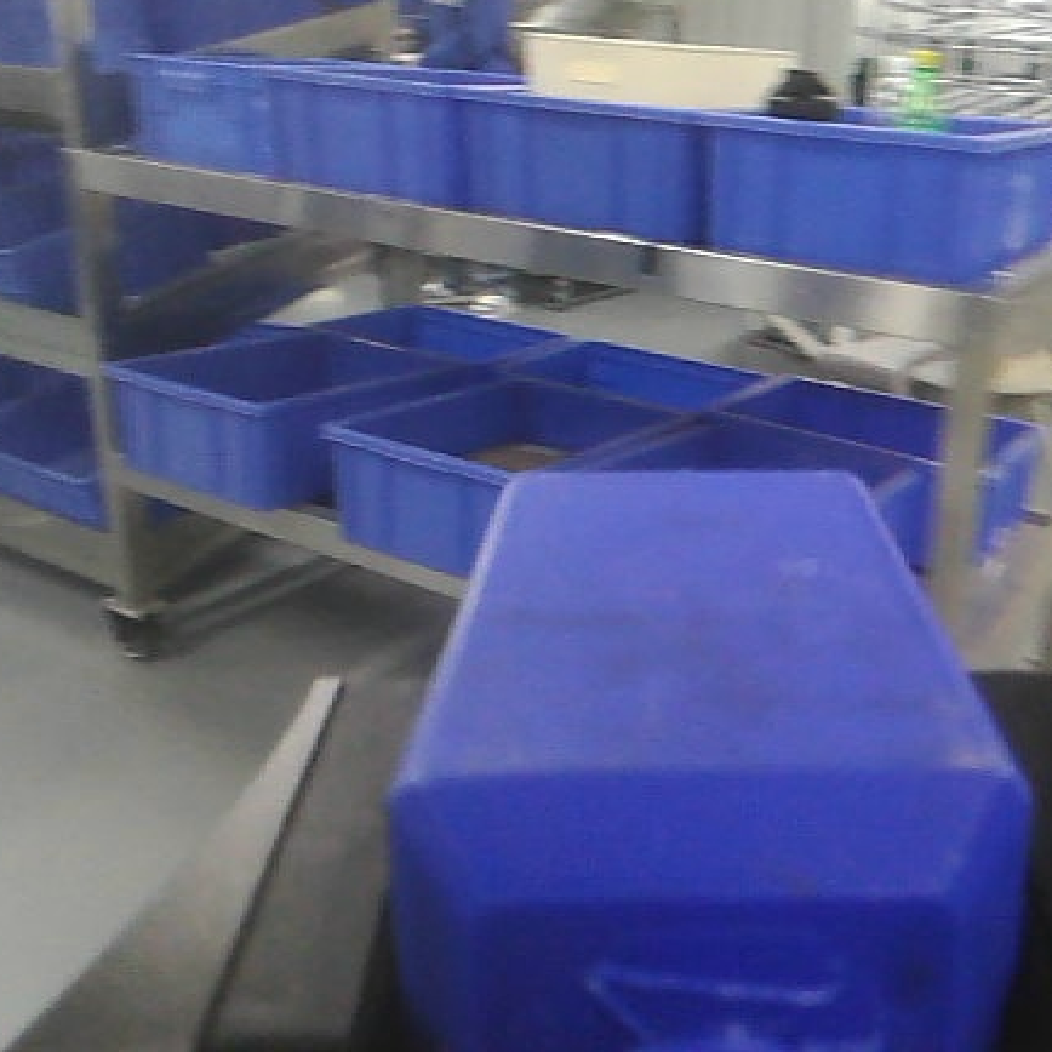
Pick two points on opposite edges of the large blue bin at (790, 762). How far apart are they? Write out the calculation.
Actual span ≈ 3.8 cm
Opposite edges: (403, 762), (1014, 762)
Span in pixels = 1014 − 403 = 611 px
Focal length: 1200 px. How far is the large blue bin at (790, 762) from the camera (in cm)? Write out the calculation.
Depth = focal length × actual span / span in pixels = 1200 × 3.8 / 611 = 7.5 cm
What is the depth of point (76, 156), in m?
1.896
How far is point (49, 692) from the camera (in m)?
2.015
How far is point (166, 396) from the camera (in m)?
1.833
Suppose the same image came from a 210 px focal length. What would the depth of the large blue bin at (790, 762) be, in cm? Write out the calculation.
Depth = focal length × actual span / span in pixels = 210 × 3.8 / 611 = 1.3 cm
